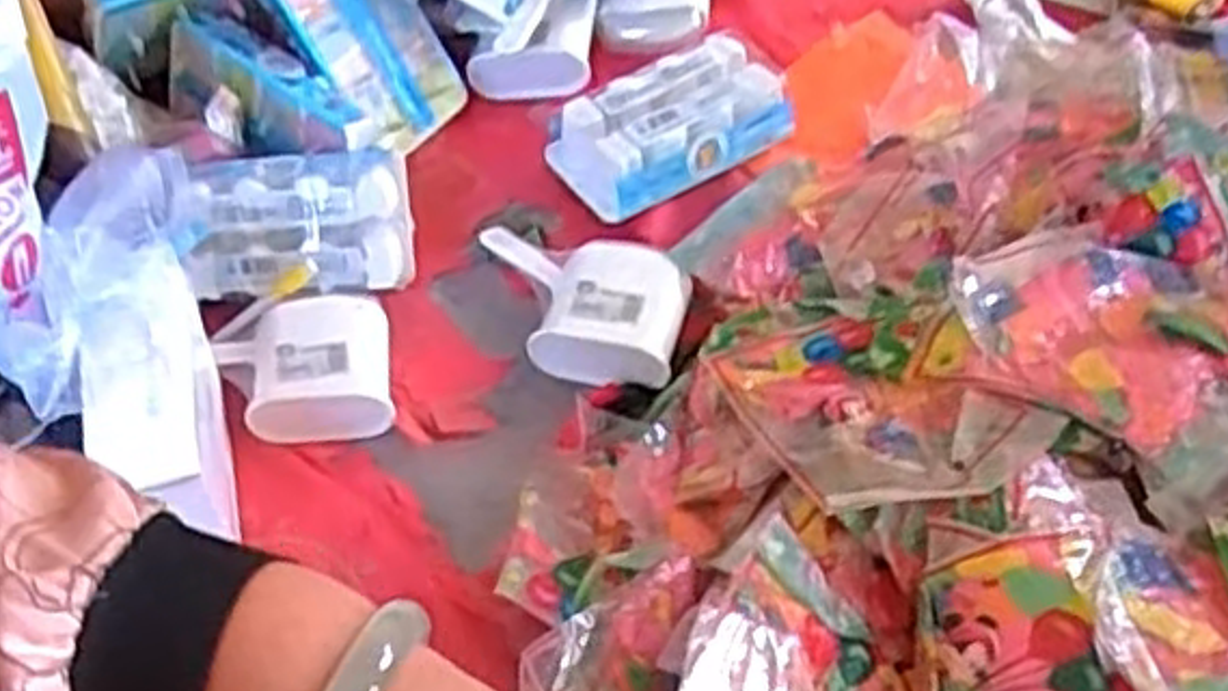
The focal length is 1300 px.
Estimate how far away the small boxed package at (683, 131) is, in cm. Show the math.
Endpoints: (562, 183), (781, 76)
Real size: about 19.8 cm
Size in the image = sqrt((781 - 562)^2 + (183 - 76)^2) = 244 px
Distance from the camera = focal length * real size / size in the image = 1300 * 19.8 / 244 = 105.5 cm
